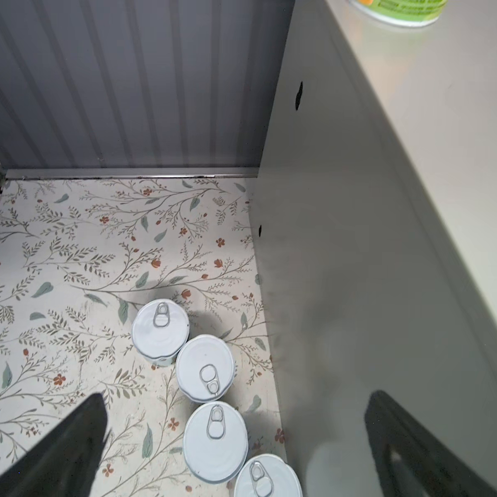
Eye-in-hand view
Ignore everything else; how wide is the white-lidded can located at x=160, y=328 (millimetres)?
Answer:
That'd be about 74 mm.
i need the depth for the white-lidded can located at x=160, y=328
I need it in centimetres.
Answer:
The camera is 36.8 cm from the white-lidded can located at x=160, y=328.
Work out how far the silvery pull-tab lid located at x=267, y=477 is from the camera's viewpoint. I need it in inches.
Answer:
Roughly 12.0 in.
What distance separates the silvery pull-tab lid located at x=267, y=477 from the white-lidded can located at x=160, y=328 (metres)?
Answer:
Straight line: 0.202 m.
